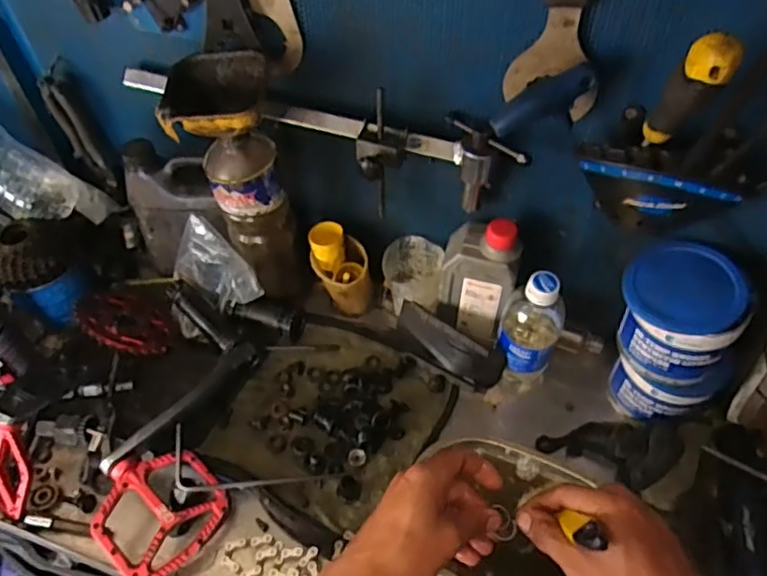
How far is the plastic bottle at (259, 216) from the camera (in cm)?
67.3
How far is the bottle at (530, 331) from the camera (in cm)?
66.2
